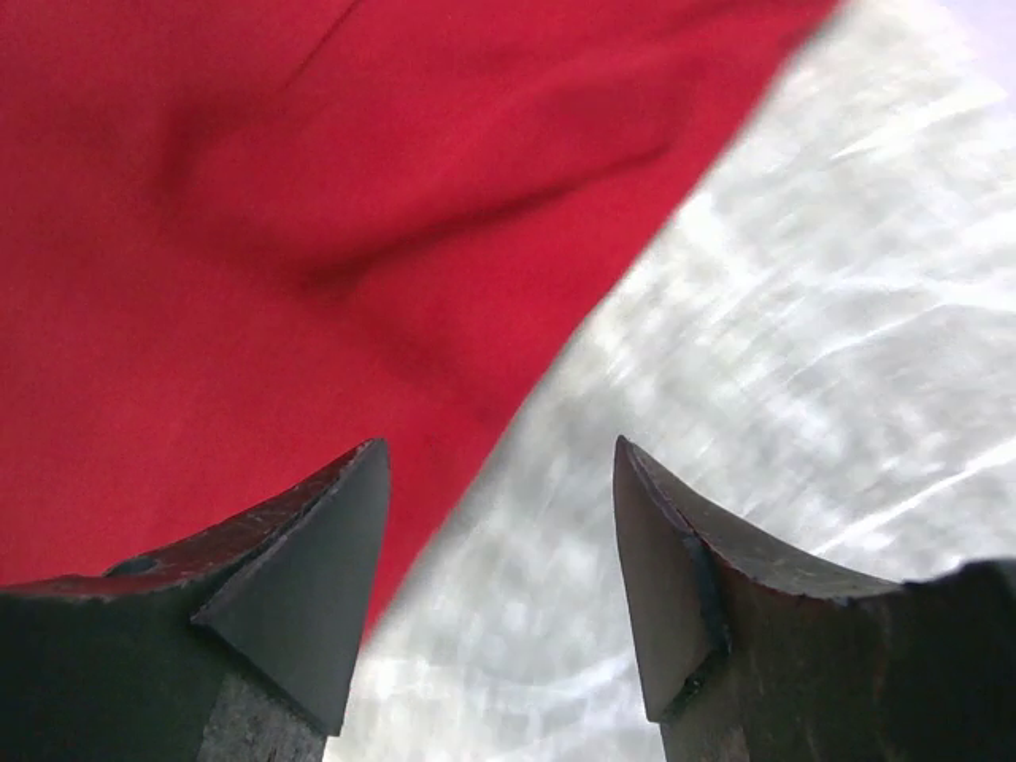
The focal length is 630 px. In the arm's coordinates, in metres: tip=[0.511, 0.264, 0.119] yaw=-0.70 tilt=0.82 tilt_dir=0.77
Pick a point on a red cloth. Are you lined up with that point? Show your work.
Red cloth: at (305, 229)
Going straight down, the gripper lands at: (484, 410)
Offset right in the image ≈ -0.064 m
Offset up in the image ≈ 0.067 m
Image right, in the arm's axes = (cos(yaw), sin(yaw)) = (cos(-0.70), sin(-0.70)) = (0.765, -0.644)
Image up, in the arm's axes = (-sin(yaw), cos(yaw)) = (0.644, 0.765)
Move = offset right · image right + offset up · image up = -0.064 · (0.765, -0.644) + 0.067 · (0.644, 0.765) = (-0.006, 0.092) m
New position = tip + move = (0.511, 0.264) + (-0.006, 0.092) = (0.505, 0.356) m
Distance to move = √((-0.006)² + 0.092²) = 0.092 m
Lined up (within 0.02 m)? 0.092 ≥ 0.02, so no
